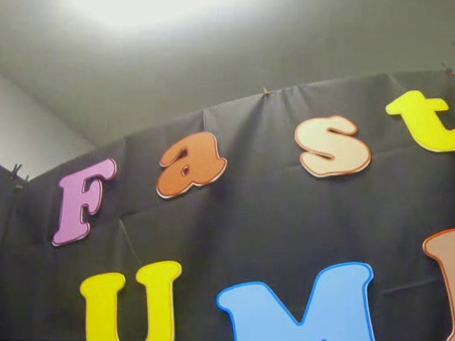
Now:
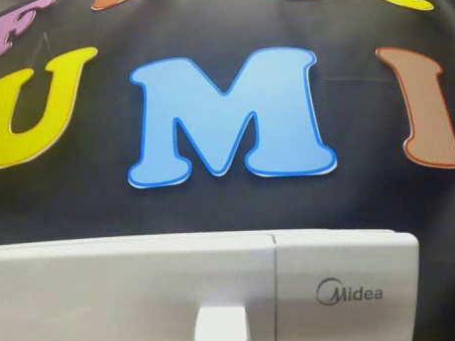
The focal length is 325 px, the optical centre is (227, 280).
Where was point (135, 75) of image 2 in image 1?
[220, 300]
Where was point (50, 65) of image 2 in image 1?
[140, 276]
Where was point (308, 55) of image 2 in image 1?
[365, 269]
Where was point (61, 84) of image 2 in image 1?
[157, 303]
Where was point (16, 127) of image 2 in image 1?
[123, 338]
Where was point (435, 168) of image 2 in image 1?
out of view
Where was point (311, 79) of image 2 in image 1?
[370, 297]
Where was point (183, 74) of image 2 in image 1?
[262, 301]
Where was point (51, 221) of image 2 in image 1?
out of view
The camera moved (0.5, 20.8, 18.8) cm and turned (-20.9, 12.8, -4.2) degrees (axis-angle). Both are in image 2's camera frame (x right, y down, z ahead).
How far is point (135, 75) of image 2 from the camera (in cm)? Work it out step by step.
In image 1: (220, 300)
Lens distortion: too large to triangulate
Depth by eye ≈ 45.2 cm
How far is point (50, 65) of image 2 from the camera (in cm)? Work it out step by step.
In image 1: (140, 276)
Lens distortion: too large to triangulate
Depth by eye ≈ 46.2 cm
